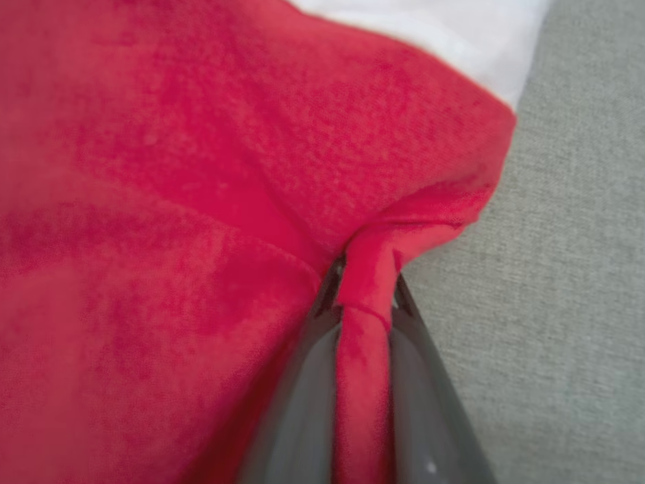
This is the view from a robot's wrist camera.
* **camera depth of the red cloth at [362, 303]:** 3.0in.
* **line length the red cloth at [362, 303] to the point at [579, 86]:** 5.0in.
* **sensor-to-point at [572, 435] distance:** 3.6in.
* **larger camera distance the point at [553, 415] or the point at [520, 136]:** The point at [520, 136].
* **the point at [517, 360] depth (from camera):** 3.7in.
